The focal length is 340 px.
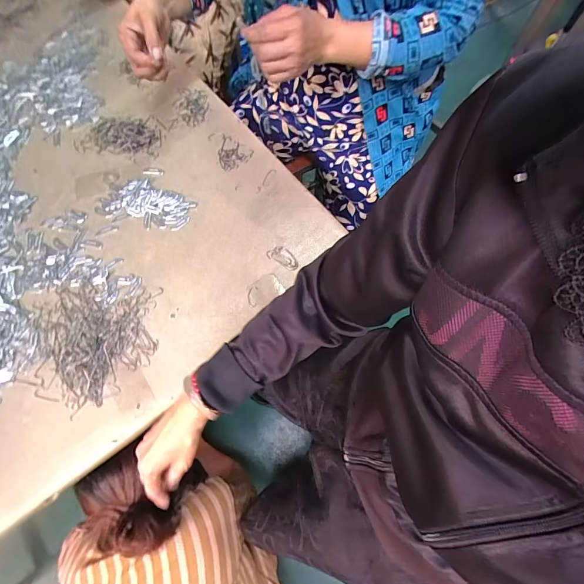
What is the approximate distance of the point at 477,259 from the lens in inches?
7.13

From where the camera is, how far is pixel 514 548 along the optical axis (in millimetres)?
192

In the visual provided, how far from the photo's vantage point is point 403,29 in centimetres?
48.7

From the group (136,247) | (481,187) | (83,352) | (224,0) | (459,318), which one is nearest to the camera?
(481,187)

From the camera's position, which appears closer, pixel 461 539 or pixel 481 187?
pixel 481 187

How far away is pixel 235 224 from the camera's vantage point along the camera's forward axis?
0.544m

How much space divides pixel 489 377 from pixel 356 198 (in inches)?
24.31

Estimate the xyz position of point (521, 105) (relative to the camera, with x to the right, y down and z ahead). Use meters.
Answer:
(0.109, -0.089, 0.160)

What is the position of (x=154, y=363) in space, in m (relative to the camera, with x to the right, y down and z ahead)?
(-0.191, 0.099, 0.467)

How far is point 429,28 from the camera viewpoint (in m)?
0.487

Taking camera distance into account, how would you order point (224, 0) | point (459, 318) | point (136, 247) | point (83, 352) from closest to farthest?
point (459, 318) → point (83, 352) → point (136, 247) → point (224, 0)

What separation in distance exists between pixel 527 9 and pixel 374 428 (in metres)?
2.483

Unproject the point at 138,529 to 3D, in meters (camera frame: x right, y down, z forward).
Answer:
(-0.243, 0.374, 0.531)

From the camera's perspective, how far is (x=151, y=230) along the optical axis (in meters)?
0.544

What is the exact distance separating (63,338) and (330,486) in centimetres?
42.9

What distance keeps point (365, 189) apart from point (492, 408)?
62.1 cm

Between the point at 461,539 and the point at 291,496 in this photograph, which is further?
the point at 291,496

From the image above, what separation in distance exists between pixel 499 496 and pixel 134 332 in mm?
452

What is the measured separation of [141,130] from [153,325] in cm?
36.3

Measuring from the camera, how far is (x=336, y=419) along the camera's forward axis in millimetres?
456

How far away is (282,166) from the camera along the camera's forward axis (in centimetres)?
57.8

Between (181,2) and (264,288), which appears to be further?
(181,2)

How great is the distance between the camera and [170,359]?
46.9 cm
